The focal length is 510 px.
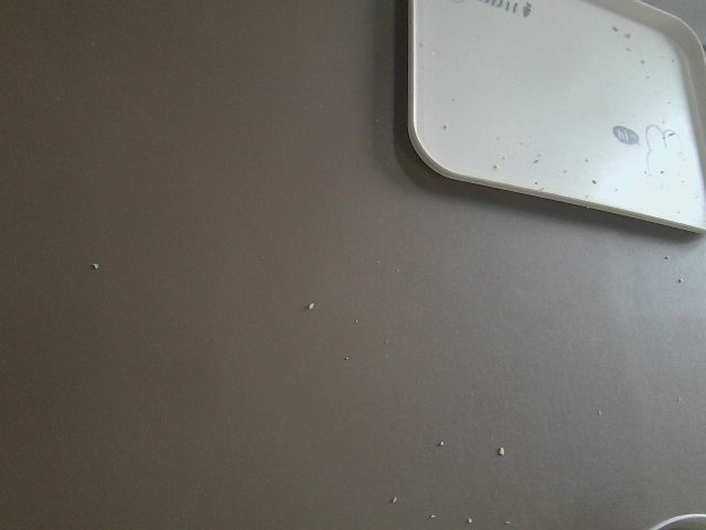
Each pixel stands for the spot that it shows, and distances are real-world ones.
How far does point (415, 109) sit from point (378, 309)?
0.441 feet

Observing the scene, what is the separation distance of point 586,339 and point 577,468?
85 millimetres

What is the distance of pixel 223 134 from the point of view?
0.985 ft

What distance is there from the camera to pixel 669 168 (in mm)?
429

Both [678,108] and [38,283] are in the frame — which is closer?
[38,283]

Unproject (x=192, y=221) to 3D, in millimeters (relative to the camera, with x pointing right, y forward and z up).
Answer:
(-88, 280, 25)

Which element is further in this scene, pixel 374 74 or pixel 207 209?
pixel 374 74

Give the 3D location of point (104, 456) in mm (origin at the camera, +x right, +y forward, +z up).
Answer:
(-115, 235, -87)

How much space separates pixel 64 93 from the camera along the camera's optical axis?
27.4 cm

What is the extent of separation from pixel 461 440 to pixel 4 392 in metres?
0.235

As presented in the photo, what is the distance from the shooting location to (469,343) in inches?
12.58

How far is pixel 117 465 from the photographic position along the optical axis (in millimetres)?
236

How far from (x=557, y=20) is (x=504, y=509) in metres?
0.382

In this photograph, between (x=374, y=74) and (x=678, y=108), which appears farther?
(x=678, y=108)

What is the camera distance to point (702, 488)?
0.352 m

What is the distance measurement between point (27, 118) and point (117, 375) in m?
0.142

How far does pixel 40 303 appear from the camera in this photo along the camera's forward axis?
0.243m

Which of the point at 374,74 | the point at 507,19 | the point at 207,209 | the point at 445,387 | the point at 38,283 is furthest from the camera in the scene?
the point at 507,19

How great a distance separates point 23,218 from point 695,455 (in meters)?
0.444

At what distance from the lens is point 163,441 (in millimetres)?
246

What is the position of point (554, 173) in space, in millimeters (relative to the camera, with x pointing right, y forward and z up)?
(149, 381, 70)

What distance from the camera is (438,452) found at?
0.293 metres

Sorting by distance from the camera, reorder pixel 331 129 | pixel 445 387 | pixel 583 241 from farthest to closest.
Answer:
pixel 583 241 > pixel 331 129 > pixel 445 387
